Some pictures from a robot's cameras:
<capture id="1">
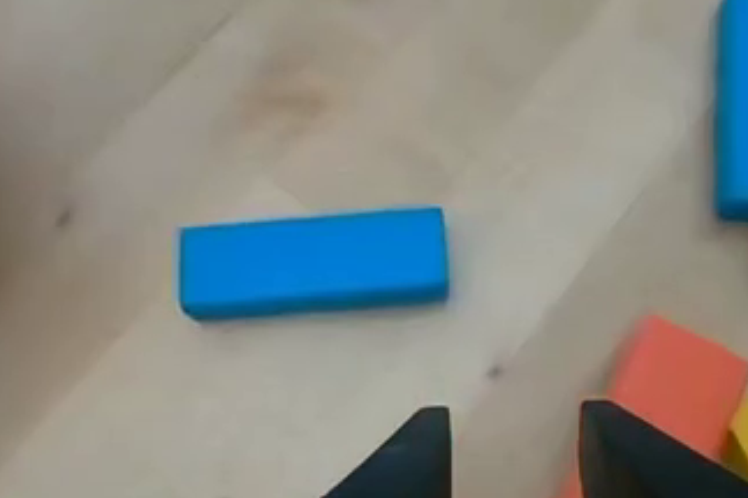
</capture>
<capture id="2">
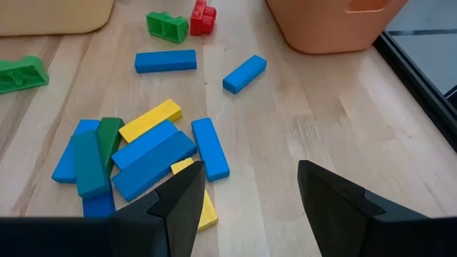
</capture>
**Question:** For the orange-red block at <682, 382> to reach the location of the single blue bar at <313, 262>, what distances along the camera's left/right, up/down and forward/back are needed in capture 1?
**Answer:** left by 9.5 centimetres, then up by 3.1 centimetres, then forward by 2.1 centimetres

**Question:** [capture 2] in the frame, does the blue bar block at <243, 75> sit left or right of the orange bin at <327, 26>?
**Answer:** left

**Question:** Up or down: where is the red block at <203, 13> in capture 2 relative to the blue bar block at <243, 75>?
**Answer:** up

